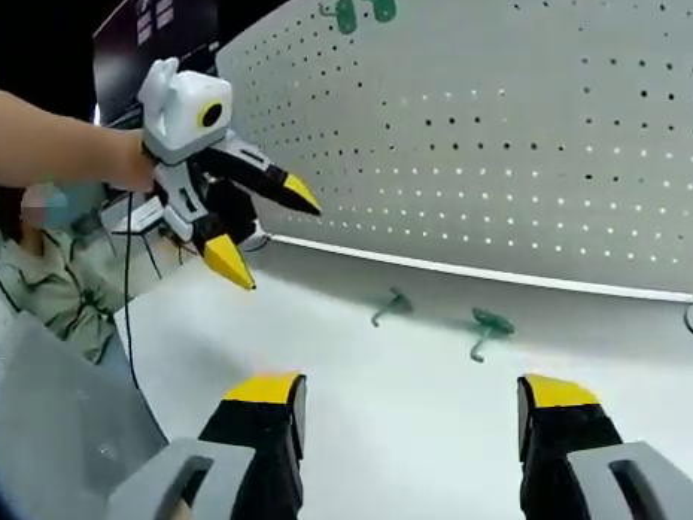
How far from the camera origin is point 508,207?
276 mm

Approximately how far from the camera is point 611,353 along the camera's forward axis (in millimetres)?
188

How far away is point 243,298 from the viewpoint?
1.457ft

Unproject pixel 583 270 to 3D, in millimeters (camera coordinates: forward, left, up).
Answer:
(252, -235, -16)

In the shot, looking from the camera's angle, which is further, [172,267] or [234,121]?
[172,267]

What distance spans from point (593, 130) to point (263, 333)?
399 millimetres

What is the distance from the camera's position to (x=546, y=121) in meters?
0.208

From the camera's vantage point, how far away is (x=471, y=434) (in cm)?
18.9

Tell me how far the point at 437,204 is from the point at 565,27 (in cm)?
22.7

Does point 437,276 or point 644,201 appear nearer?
point 644,201

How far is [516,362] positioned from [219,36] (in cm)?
77.1

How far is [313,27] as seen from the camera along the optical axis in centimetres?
30.1

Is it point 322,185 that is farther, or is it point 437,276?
point 322,185

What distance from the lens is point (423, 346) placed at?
10.98 inches

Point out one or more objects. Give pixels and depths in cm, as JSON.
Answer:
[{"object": "pegboard", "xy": [537, 118], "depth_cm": 21.2}]

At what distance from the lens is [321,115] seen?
368mm

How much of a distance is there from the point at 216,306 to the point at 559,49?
0.514 metres

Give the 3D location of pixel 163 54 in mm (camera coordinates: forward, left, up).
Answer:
(575, 500, 489)
